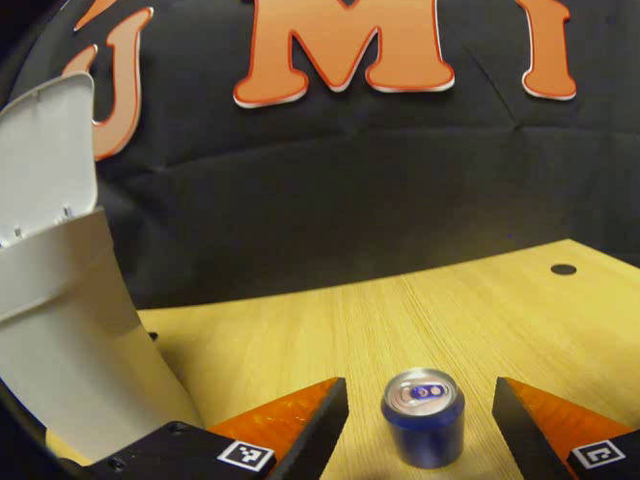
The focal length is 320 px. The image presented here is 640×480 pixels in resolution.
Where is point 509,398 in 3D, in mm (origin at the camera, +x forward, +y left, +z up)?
(108, -82, -88)

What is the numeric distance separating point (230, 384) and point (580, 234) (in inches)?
32.19

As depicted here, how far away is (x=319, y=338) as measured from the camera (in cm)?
48.1

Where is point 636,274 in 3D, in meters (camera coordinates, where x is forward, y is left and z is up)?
(0.356, -0.594, -0.083)

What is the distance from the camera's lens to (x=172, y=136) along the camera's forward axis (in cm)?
49.9

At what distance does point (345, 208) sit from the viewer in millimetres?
566

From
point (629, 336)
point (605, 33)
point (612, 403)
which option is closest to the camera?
point (612, 403)

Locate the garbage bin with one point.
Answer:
(57, 329)

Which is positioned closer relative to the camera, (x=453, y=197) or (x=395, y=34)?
(x=395, y=34)

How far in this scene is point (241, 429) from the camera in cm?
9.6

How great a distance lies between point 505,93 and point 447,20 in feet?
0.644

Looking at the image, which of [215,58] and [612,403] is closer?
[612,403]

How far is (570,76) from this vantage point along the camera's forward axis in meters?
0.368

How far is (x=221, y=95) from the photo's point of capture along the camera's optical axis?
47.2 centimetres

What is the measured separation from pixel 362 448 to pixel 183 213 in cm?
52.3

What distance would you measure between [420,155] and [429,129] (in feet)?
0.189

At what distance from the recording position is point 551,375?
0.259 metres

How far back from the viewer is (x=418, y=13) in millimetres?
386
